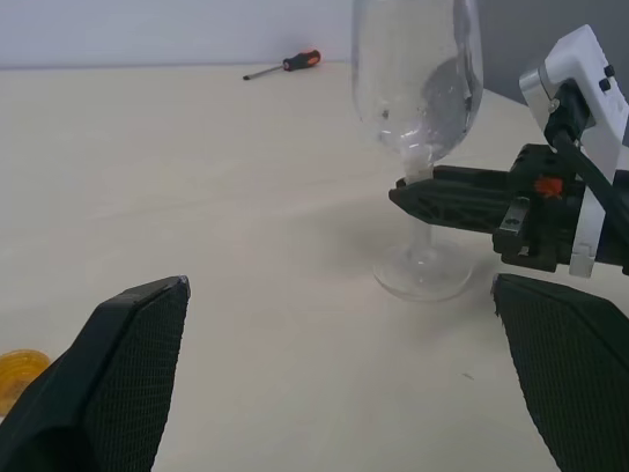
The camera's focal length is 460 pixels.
**Question:** Let me check the distance from the surface at [575, 447] to the surface at [454, 63]. Give it in centimeters. Reply in plain English.
**Answer:** The surface at [454, 63] lies at a distance from the surface at [575, 447] of about 19.6 centimeters.

**Question:** How long would a straight line from the surface at [550, 314] to the surface at [577, 46] be? Give it in centimeters. Reply in plain English.
**Answer:** Straight-line distance, the surface at [550, 314] to the surface at [577, 46]: 15.4 centimeters.

**Question:** depth from camera for the surface at [454, 63]
Give it in centimeters. Reply in plain English.
**Answer:** The surface at [454, 63] lies at roughly 22.7 centimeters from the camera.

